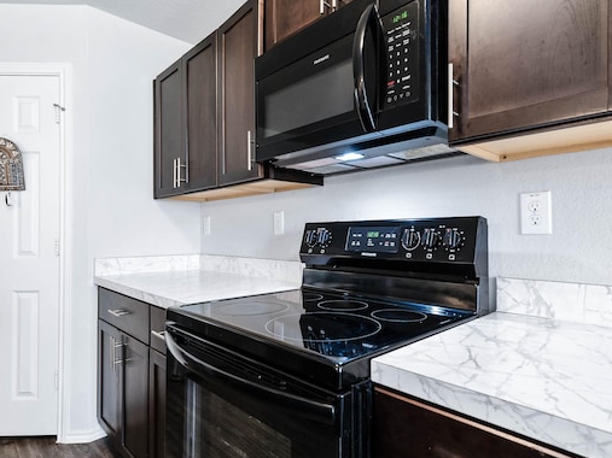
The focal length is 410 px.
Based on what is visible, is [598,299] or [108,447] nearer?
[598,299]

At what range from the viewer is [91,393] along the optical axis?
7.64ft

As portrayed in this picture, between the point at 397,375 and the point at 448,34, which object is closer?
the point at 397,375

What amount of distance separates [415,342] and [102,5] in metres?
2.47

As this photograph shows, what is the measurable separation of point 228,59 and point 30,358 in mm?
1980

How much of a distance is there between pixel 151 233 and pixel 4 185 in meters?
0.78

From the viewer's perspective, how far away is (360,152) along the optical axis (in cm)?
134

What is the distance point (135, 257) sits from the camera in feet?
8.34

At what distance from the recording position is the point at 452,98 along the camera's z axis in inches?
39.9

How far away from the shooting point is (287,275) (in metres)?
2.04

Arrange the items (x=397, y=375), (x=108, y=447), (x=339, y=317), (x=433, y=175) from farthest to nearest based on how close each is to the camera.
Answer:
1. (x=108, y=447)
2. (x=433, y=175)
3. (x=339, y=317)
4. (x=397, y=375)

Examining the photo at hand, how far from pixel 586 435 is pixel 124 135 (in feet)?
8.49

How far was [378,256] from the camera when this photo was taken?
4.63ft

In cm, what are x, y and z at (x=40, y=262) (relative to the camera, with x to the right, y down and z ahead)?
(-148, 19, 236)

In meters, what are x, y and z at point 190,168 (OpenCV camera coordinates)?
(-0.61, -0.32, 2.22)

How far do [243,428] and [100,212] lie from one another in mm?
1796

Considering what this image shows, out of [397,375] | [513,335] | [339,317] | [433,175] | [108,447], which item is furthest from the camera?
[108,447]

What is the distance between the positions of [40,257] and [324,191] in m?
1.68

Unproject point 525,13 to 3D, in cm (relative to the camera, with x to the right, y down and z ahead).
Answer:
(49, -48, 90)

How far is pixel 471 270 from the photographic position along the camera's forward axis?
3.85ft

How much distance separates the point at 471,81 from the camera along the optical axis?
100cm

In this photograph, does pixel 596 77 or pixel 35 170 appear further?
pixel 35 170

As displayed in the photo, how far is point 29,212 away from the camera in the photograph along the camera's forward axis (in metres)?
2.37
